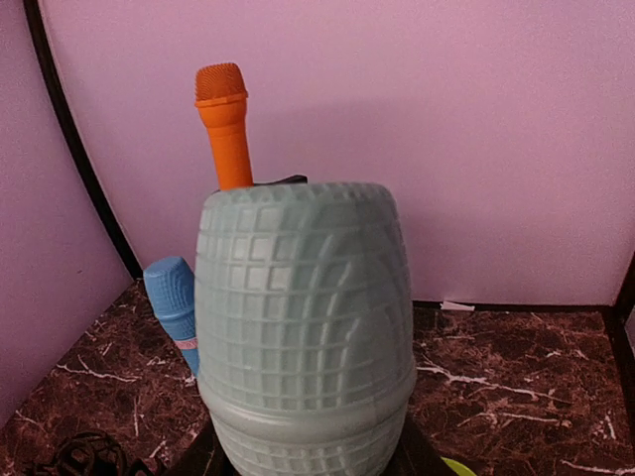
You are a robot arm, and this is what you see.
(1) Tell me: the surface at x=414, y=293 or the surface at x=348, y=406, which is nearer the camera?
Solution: the surface at x=348, y=406
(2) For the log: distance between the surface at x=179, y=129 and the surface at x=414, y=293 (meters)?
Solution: 0.541 m
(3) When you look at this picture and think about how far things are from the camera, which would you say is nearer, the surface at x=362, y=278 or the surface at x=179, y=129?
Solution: the surface at x=362, y=278
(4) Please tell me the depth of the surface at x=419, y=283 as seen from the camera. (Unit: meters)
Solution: 0.592 m
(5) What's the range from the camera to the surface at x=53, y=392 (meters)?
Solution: 0.549 m
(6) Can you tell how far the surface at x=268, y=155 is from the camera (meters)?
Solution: 0.559 m
